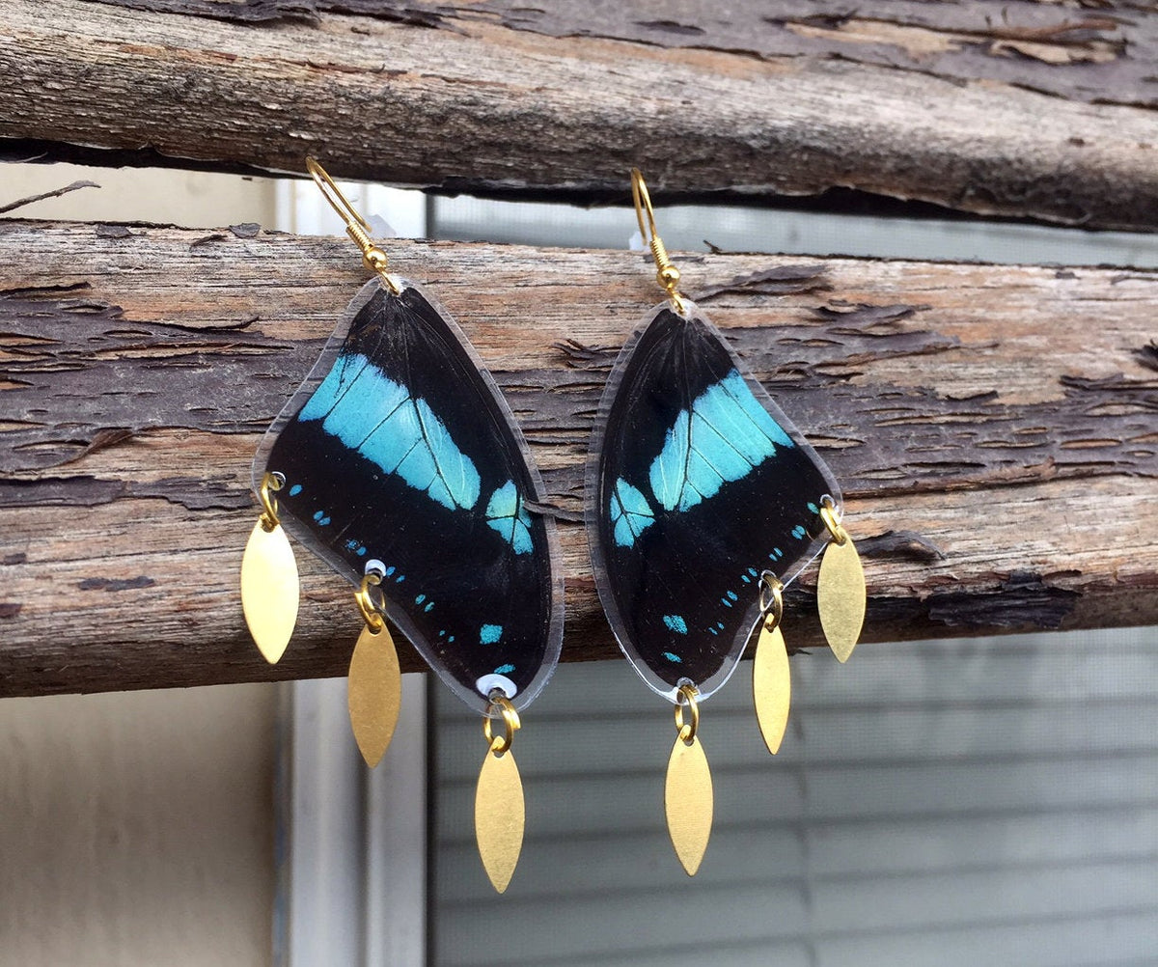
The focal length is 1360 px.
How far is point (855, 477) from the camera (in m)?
0.177
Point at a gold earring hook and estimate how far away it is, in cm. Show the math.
Position in the image: (655, 241)
Opposite edges: (631, 169), (681, 314)
Span in the image = √((681 - 631)² + (314 - 169)²) = 153 px
True span ≈ 2.0 cm
Depth = focal length × true span / span in the image = 1360 × 2.0 / 153 = 17.8 cm
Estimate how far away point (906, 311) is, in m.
0.188
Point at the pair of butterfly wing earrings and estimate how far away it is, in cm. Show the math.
Position in the image: (490, 535)
Opposite edges: (259, 448), (861, 616)
Span in the image = √((861 - 259)² + (616 - 448)²) = 625 px
True span ≈ 7.5 cm
Depth = focal length × true span / span in the image = 1360 × 7.5 / 625 = 16.3 cm
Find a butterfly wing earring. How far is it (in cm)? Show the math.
Position in the image: (416, 523)
Opposite edges: (312, 158), (503, 888)
Span in the image = √((503 - 312)² + (888 - 158)²) = 755 px
True span ≈ 8.8 cm
Depth = focal length × true span / span in the image = 1360 × 8.8 / 755 = 15.9 cm
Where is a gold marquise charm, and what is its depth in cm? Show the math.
Position in the image: (500, 803)
Opposite edges: (498, 891), (500, 696)
Span in the image = √((500 - 498)² + (891 - 696)²) = 195 px
True span ≈ 2.2 cm
Depth = focal length × true span / span in the image = 1360 × 2.2 / 195 = 15.3 cm
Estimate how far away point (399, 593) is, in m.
0.157
